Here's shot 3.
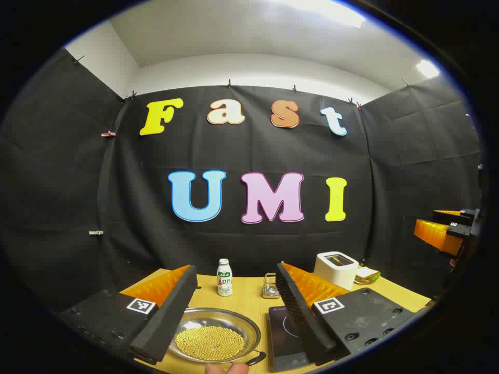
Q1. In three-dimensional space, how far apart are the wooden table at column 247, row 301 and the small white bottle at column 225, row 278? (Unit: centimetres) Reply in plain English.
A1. The actual distance between the wooden table at column 247, row 301 and the small white bottle at column 225, row 278 is close to 15cm.

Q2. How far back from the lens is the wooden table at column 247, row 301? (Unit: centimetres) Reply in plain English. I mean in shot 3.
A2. The camera is separated from the wooden table at column 247, row 301 by 51cm.

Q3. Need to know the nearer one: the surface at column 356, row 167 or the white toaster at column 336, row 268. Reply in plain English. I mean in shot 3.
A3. Looking at the surface at column 356, row 167 and the white toaster at column 336, row 268, what sits nearer the lens is the white toaster at column 336, row 268.

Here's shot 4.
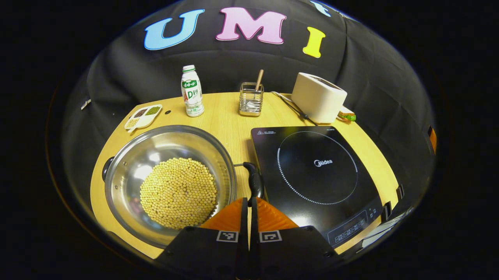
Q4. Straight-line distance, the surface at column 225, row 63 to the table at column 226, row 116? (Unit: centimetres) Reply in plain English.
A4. Measured point to point, the surface at column 225, row 63 and the table at column 226, row 116 are 38cm apart.

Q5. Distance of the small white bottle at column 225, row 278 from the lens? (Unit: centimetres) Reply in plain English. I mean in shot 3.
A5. In camera coordinates, the small white bottle at column 225, row 278 has a depth of 55cm.

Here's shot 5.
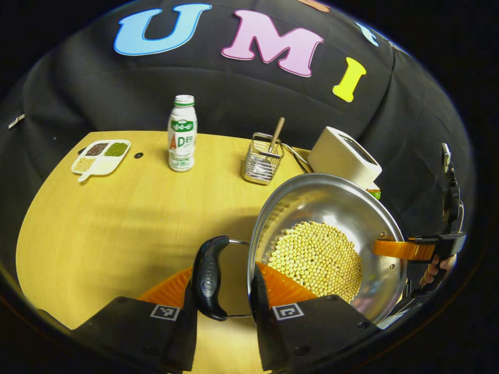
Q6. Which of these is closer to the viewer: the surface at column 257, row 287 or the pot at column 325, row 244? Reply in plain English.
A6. Measured from the camera, the closer of the surface at column 257, row 287 and the pot at column 325, row 244 is the surface at column 257, row 287.

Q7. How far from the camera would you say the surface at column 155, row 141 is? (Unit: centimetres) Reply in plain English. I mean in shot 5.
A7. From where the picture was taken, the surface at column 155, row 141 is about 45cm away.

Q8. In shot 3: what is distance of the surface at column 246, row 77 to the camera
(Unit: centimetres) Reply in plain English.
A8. Along the camera's viewing axis, the surface at column 246, row 77 is 103cm out.

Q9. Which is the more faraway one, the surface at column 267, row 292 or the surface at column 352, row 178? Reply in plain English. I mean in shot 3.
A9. Of the surface at column 267, row 292 and the surface at column 352, row 178, the more remote from the camera is the surface at column 352, row 178.

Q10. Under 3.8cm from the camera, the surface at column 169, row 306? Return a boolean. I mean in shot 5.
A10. false

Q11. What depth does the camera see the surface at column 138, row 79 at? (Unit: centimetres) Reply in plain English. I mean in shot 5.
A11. Along the camera's viewing axis, the surface at column 138, row 79 is 35cm out.

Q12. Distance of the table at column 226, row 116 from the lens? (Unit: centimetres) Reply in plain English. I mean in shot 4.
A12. The z-distance from the camera to the table at column 226, row 116 is 41cm.

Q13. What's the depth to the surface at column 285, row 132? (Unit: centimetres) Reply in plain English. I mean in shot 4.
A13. The surface at column 285, row 132 is at a depth of 27cm.

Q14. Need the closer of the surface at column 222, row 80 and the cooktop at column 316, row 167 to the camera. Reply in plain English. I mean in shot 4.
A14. Of the surface at column 222, row 80 and the cooktop at column 316, row 167, the one in front from the camera's view is the cooktop at column 316, row 167.

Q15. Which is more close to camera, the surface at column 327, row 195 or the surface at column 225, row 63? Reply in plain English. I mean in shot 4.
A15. Depth-wise, of the surface at column 327, row 195 and the surface at column 225, row 63, the nearer is the surface at column 327, row 195.

